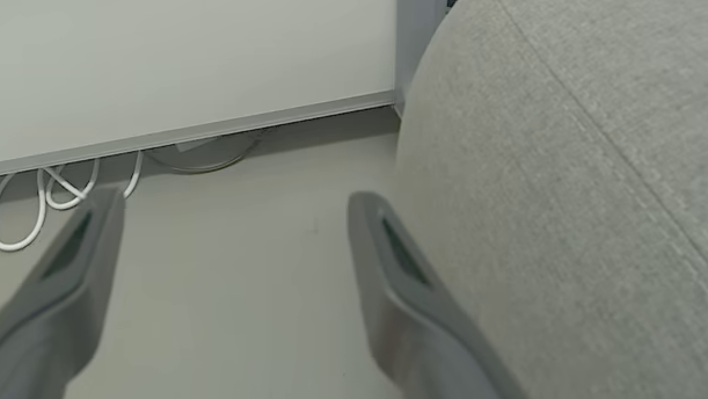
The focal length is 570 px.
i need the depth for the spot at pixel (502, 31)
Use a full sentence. The distance between the lens and the spot at pixel (502, 31) is 0.280 m.
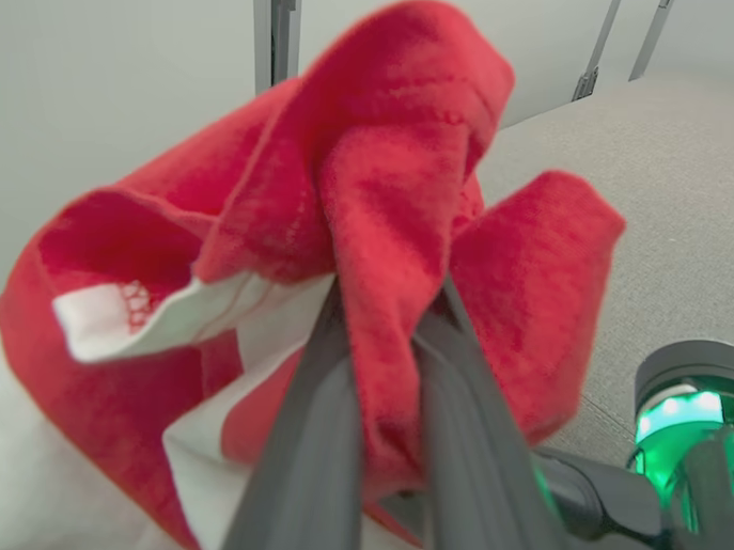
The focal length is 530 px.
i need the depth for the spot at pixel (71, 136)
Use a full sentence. The distance between the lens and the spot at pixel (71, 136) is 0.541 m.
